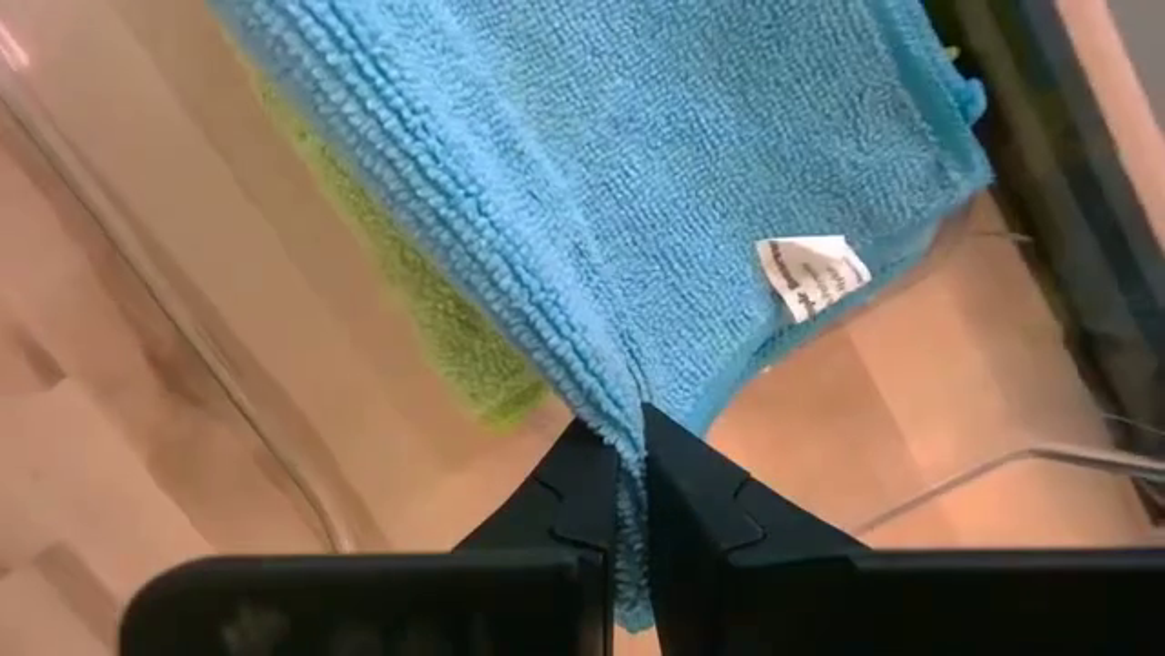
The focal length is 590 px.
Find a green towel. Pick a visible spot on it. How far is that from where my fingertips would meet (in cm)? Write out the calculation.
Where the fingertips would meet: pixel (636, 426), depth ≈ 10.9 cm
Green towel: pixel (479, 363), depth ≈ 16.9 cm
Forward = object depth − fingertip depth = 16.9 − 10.9 = 6.0 cm
Right of the fingertips ≈ -3.9 cm
Down from the fingertips ≈ -0.8 cm
Distance = √(forward² + right² + down²) = √(6.0² + (-3.9)² + (-0.8)²) = 7.2 cm
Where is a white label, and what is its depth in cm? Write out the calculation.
Position in the image: (814, 270)
Edge pixels: (775, 286), (845, 241)
Span in pixels = √((845 − 775)² + (286 − 241)²) = 83 px
Physical span ≈ 2.3 cm
Depth = focal length × physical span ÷ span in pixels = 590 × 2.3 ÷ 83 = 16.3 cm
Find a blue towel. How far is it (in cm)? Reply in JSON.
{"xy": [592, 139], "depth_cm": 14.7}
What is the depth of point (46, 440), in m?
0.19
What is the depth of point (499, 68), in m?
0.14
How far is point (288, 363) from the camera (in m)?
0.18
